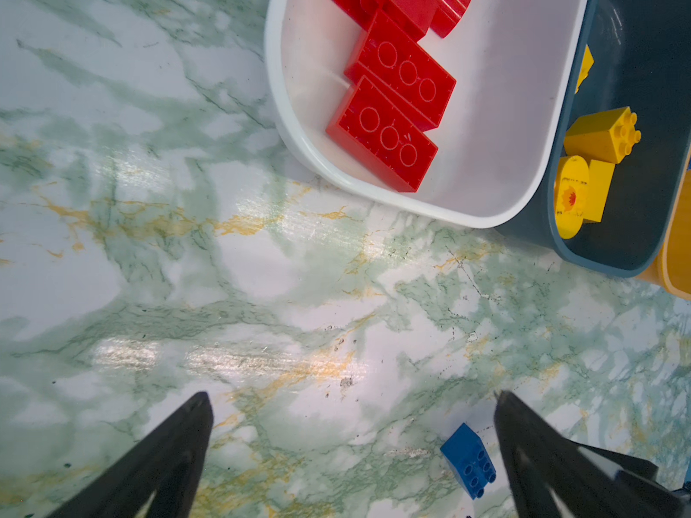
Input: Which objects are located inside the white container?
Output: Red toy bricks are in the white container.
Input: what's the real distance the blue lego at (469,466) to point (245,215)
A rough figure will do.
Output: approx. 26 cm
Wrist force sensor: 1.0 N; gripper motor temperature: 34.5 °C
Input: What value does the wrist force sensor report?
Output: 1.0 N
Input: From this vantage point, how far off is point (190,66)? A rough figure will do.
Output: approx. 15 cm
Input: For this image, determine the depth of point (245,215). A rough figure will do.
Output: approx. 17 cm
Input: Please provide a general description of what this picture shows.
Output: The picture shows a marble-patterned surface with containers holding red and yellow toy bricks, a loose blue brick, and dark gripper fingers at the lower edge.
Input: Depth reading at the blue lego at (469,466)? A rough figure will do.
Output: approx. 25 cm
